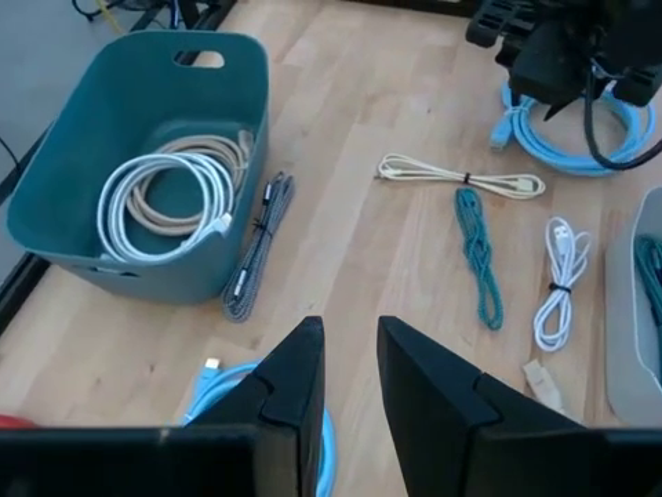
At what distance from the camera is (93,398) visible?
39.4 centimetres

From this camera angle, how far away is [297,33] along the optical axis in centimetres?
63.7

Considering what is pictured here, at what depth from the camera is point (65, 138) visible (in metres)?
0.437

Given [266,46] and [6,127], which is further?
[6,127]

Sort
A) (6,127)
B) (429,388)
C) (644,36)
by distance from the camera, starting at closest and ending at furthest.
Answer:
1. (429,388)
2. (644,36)
3. (6,127)

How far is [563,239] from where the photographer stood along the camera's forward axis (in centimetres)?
42.9

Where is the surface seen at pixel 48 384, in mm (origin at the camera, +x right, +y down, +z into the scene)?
(-266, 128, 401)

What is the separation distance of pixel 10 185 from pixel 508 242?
1.848 m

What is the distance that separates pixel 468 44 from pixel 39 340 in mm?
621

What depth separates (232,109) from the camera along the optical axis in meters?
0.527

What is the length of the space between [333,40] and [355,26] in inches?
1.66

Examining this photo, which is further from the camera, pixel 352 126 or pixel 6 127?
pixel 6 127

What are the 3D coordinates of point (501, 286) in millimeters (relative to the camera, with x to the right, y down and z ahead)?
(161, 36, 433)

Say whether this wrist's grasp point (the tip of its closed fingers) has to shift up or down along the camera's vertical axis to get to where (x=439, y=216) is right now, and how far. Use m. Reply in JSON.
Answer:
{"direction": "up", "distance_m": 0.054}

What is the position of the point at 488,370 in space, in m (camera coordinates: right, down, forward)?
(0.137, 0.106, 0.395)

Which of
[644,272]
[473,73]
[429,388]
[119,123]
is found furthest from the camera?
[473,73]

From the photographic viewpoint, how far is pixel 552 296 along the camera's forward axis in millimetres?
417

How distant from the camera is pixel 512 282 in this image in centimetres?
43.4

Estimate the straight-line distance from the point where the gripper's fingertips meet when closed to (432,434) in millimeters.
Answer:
41

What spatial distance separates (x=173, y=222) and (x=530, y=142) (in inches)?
15.41

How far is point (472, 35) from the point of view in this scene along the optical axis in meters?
0.457

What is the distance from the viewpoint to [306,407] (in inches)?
2.59

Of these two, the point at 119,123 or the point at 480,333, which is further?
the point at 119,123

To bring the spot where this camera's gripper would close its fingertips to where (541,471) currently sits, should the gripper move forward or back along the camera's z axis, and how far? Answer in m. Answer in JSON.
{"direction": "back", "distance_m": 0.065}

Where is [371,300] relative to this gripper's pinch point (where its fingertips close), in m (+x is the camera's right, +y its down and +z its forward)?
(0.034, 0.029, 0.322)

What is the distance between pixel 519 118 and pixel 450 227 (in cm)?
15.8

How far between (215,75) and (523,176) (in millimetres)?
355
